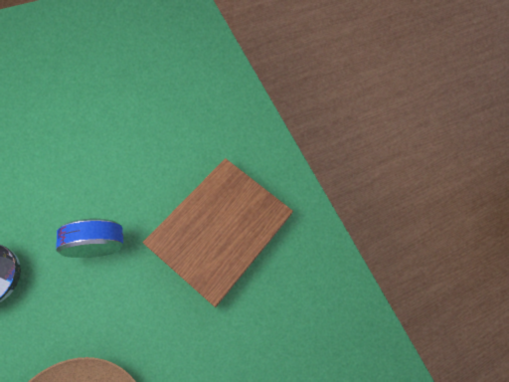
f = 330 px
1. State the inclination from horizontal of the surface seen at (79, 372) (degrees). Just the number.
28
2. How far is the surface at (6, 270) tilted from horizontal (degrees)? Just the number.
0
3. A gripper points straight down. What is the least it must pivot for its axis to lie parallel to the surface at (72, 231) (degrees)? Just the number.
78
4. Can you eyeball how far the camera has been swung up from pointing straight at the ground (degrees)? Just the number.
22
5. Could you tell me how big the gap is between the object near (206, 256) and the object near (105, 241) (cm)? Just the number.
2.6
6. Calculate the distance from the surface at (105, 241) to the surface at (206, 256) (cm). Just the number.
13.8
